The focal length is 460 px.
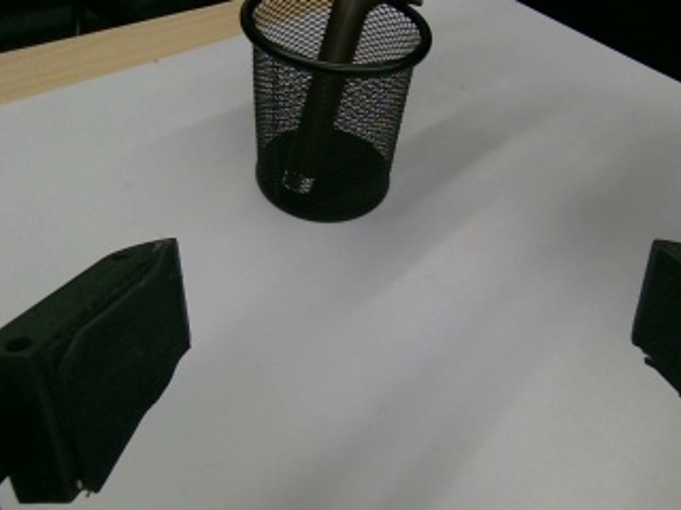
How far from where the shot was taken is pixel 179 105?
1.078 ft

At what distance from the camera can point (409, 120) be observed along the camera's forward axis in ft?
1.131

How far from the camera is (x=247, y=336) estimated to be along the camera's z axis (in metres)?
0.221

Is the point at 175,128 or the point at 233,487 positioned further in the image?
the point at 175,128

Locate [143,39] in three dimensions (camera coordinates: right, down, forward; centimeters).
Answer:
(-16.9, -18.7, 41.4)

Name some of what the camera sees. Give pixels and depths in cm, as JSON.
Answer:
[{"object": "cup", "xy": [341, 117], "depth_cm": 21.6}]

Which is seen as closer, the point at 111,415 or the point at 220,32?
the point at 111,415

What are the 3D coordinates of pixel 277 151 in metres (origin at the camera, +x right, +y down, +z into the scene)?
(-0.032, -0.054, 0.244)

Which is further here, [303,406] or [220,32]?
[220,32]

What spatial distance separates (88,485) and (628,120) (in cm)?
45.3

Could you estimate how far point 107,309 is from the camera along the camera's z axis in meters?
0.071

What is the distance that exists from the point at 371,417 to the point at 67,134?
0.252m

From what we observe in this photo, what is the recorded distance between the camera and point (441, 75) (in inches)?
15.42

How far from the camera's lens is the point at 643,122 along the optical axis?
38.2 centimetres

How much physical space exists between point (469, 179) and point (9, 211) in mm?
267

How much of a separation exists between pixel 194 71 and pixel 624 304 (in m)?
0.336

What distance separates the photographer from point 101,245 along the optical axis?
248 millimetres

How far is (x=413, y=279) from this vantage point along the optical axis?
0.825 feet
